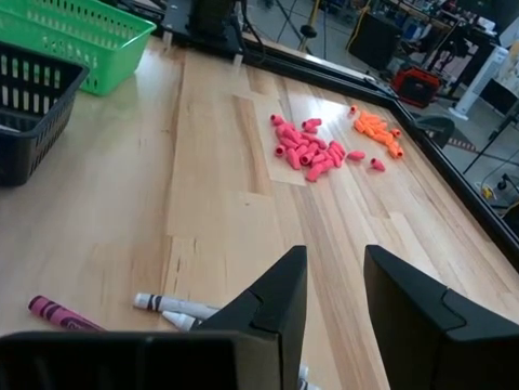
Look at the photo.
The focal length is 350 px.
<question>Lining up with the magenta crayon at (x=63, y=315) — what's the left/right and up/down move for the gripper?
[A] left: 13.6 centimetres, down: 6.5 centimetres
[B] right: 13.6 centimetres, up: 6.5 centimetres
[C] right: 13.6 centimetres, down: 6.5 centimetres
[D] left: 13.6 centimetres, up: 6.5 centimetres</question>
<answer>A</answer>
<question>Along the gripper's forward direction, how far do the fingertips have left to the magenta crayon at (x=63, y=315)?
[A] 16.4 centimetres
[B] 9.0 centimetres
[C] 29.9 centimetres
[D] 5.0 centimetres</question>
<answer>D</answer>
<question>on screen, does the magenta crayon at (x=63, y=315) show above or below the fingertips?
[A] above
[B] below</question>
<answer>B</answer>
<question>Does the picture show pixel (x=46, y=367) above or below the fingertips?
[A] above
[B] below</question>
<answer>B</answer>
